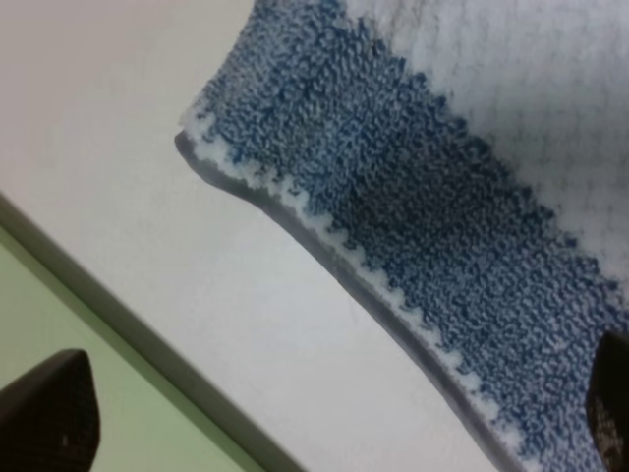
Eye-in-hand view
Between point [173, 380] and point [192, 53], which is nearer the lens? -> point [192, 53]
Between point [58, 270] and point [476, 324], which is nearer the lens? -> point [476, 324]
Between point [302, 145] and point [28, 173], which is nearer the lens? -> point [302, 145]
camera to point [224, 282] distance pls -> 249 millimetres
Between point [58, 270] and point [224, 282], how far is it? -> 89 millimetres
